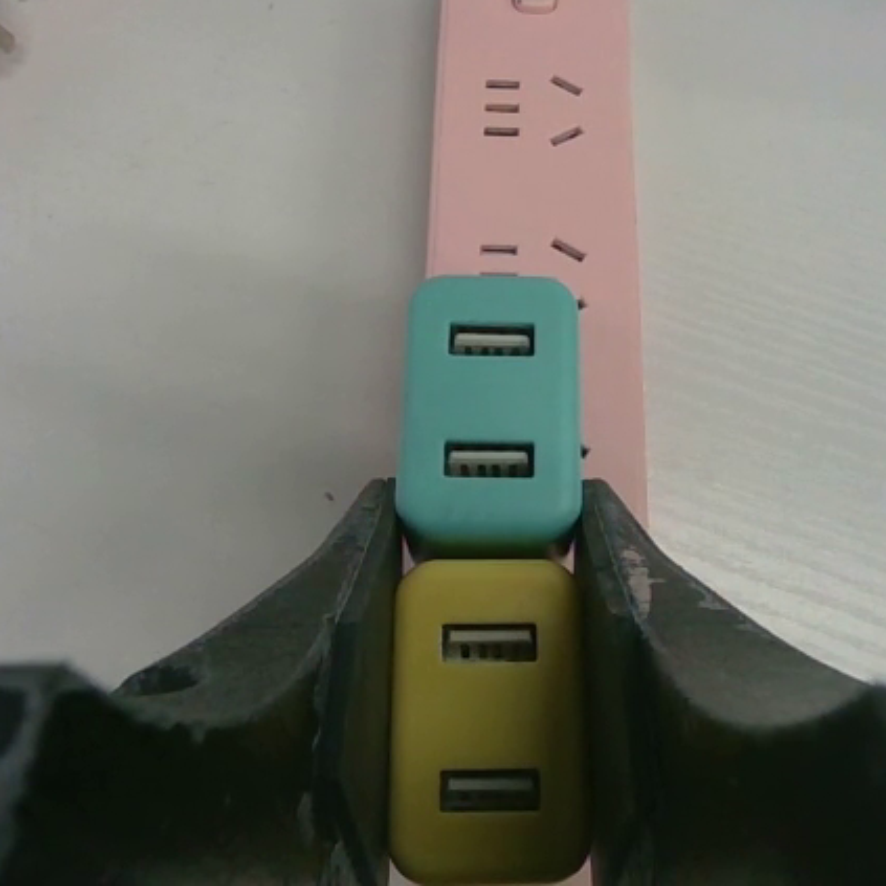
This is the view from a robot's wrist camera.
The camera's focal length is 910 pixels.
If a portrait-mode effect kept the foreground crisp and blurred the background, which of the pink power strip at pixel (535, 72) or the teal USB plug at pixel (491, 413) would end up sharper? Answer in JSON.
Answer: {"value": "the teal USB plug"}
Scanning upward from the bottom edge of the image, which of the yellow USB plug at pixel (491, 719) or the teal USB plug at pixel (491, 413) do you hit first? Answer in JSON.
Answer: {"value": "the yellow USB plug"}
